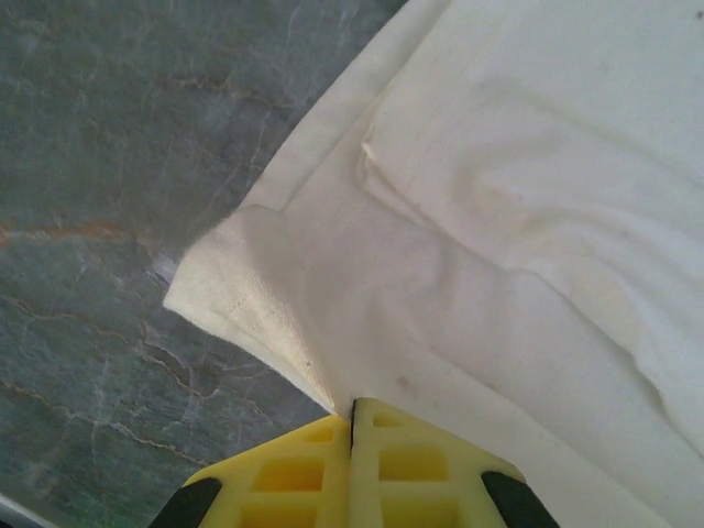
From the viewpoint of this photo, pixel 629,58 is 0.147m away.
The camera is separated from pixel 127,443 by 0.176m.
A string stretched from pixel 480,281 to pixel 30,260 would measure 0.166m.
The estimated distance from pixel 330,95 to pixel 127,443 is 0.159m.
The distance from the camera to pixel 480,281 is 0.161m.
